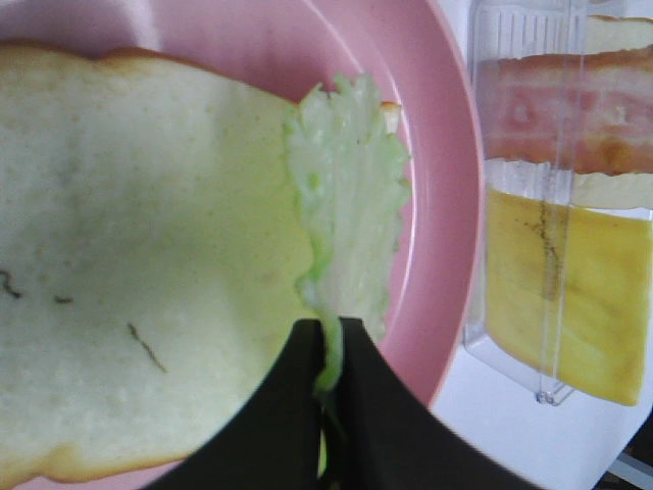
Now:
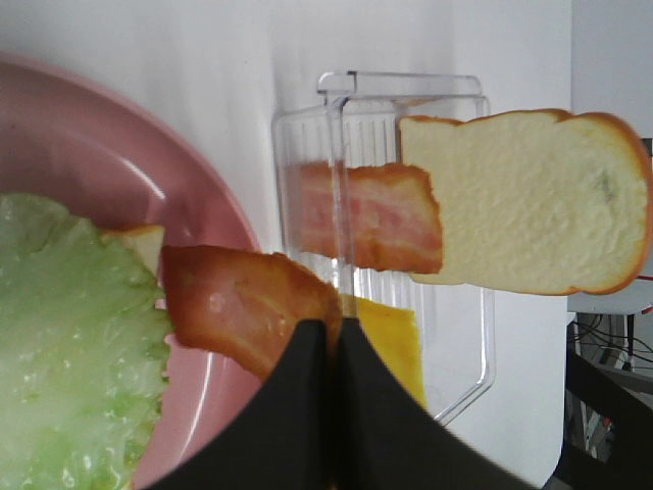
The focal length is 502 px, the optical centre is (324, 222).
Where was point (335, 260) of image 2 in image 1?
[544, 165]
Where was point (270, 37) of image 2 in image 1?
out of view
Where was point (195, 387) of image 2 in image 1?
[389, 290]
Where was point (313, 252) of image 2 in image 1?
[509, 158]
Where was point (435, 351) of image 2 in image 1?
hidden
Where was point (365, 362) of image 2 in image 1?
on the gripper
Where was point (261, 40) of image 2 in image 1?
out of view
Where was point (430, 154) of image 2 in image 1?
hidden
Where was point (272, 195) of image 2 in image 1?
hidden
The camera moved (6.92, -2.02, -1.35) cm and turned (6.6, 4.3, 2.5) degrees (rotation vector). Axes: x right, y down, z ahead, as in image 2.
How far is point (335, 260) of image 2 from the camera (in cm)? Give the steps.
In image 1: (544, 165)
Lens distortion: small
With the camera's turn undone = (544, 165) rotated by (-6.6, -4.3, -2.5) degrees = (498, 216)
Disparity in x = 498 - 335 = 163 px
Pixels from centre = 498 - 324 = 174 px
Depth = (focal length * move right - pixels from centre * move ahead) / disparity = (502 * 6.92 - 174 * (-1.35)) / 163 = (3473.84 - (-234.9)) / 163 = 3708.74 / 163 = 22.8 cm
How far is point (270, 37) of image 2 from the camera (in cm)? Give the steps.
In image 1: out of view, so can't triangulate
Depth by eye: about 24.5 cm
